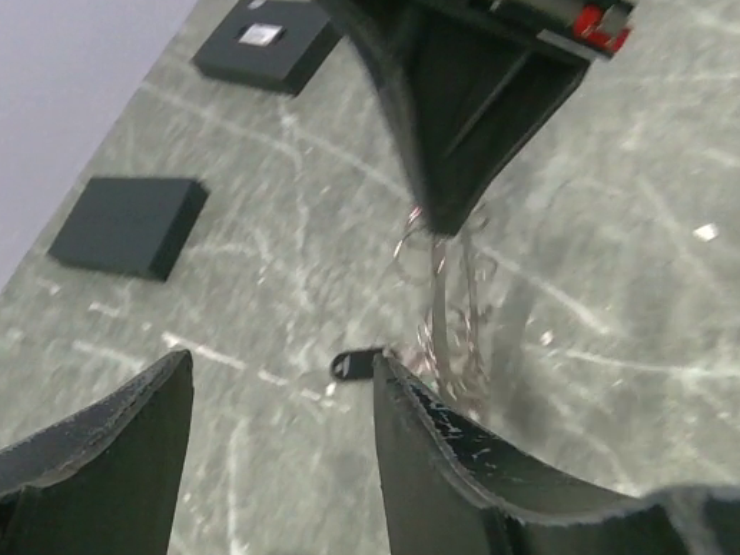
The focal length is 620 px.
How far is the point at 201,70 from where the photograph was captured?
66.5 cm

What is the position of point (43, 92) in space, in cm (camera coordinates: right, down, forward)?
(-35.9, -20.4, 64.9)

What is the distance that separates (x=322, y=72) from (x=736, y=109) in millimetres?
345

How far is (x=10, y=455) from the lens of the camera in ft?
0.268

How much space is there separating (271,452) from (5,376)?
1.092ft

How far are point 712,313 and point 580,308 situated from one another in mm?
66

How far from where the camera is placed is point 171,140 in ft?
2.128

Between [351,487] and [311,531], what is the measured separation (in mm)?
36

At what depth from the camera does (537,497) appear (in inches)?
2.74

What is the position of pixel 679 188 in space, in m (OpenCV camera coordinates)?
(0.184, -0.053, 0.392)

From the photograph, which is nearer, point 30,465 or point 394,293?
point 30,465

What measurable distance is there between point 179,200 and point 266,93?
15.0 centimetres

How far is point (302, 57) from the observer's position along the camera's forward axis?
1.922ft

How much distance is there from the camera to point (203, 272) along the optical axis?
525 millimetres

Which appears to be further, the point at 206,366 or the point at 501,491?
the point at 206,366

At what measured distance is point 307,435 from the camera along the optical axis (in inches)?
15.99

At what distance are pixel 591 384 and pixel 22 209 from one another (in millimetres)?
609

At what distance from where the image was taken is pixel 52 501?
0.207 feet

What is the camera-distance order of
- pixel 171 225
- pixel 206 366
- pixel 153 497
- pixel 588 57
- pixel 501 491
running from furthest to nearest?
pixel 171 225
pixel 206 366
pixel 588 57
pixel 153 497
pixel 501 491

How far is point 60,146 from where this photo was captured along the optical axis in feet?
2.222

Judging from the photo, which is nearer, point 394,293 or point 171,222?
point 394,293

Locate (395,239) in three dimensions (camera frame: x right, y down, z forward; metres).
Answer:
(0.017, -0.028, 0.459)

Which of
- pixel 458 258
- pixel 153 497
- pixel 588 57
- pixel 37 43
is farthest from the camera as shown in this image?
pixel 37 43
